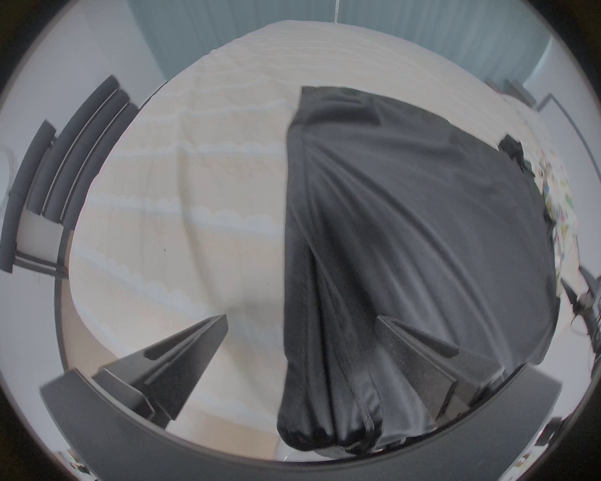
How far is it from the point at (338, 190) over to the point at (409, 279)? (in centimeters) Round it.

9

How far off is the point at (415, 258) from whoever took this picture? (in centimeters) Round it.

11

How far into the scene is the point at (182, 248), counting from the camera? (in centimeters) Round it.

12

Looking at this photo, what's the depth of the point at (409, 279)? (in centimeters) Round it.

11

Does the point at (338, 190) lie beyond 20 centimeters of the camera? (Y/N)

N

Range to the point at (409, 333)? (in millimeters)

64

